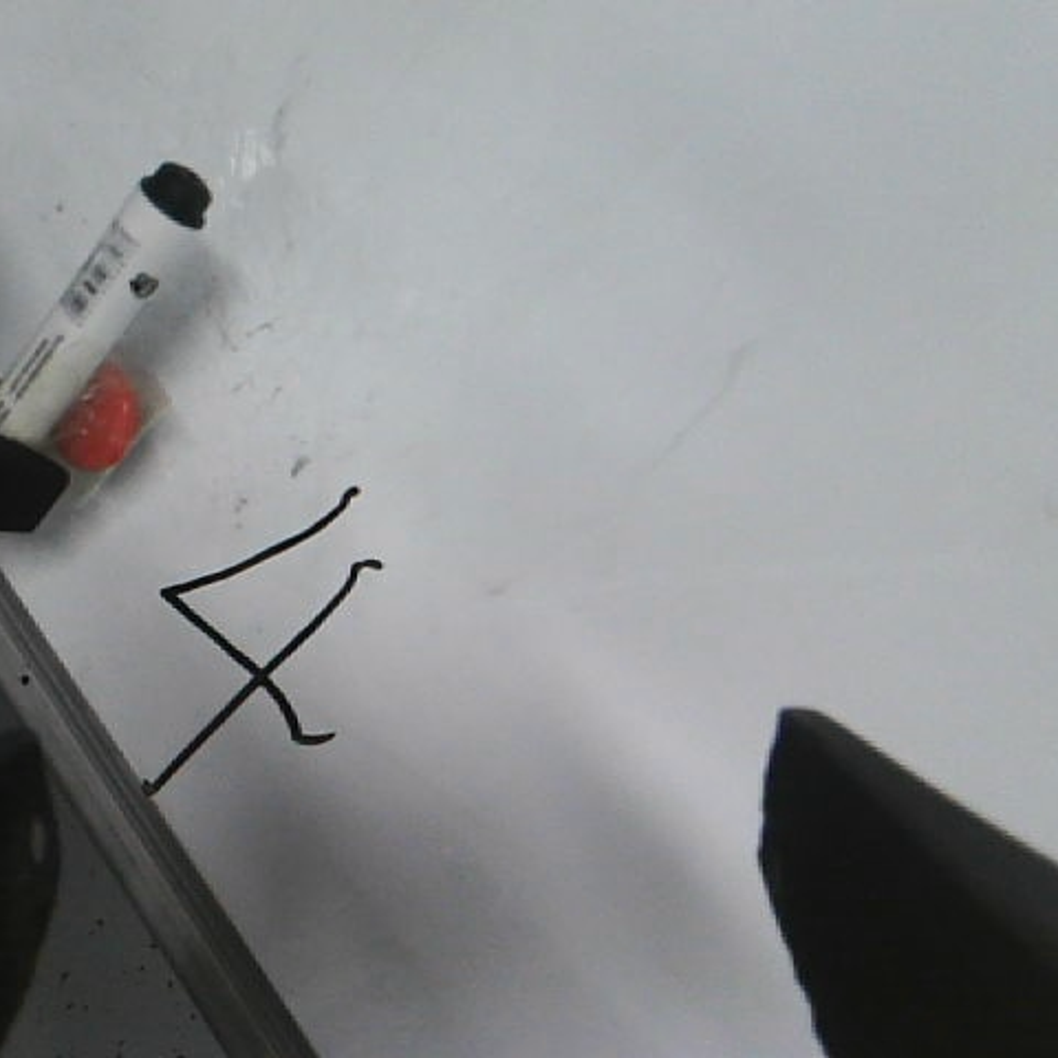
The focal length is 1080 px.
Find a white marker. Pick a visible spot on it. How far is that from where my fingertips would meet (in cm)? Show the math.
Where the fingertips would meet: at (420, 799), depth ≈ 11.7 cm
White marker: at (124, 270), depth ≈ 24.0 cm
Ahead = object depth - fingertip depth = 24.0 - 11.7 = 12.3 cm
Right of the fingertips ≈ -6.5 cm
Down from the fingertips ≈ -8.4 cm
Distance = √(ahead² + right² + down²) = √(12.3² + (-6.5)² + (-8.4)²) = 16.3 cm
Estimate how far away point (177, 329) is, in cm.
28.4
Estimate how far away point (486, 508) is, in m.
0.25
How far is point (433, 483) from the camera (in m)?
0.26
